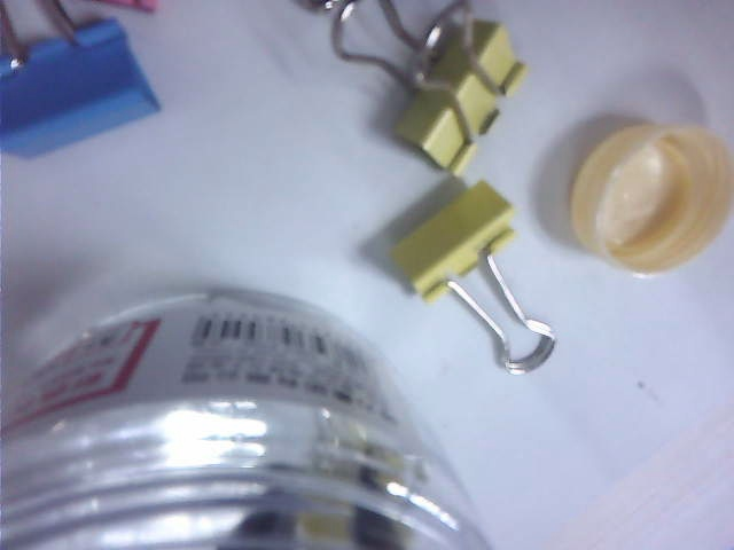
[request] how far left or right do the fingers have to go to be in line with the round cream disc
[reply] 7.2 cm right
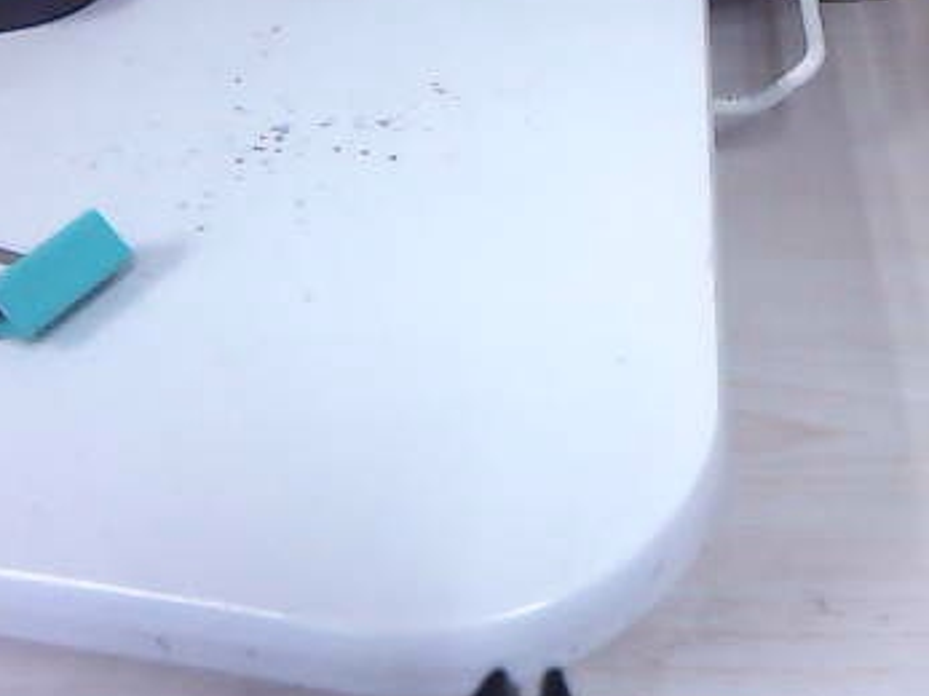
[request] how far left or right do the fingers have to go to be in line with the teal clip at pixel (36,271)
[reply] 10.4 cm left
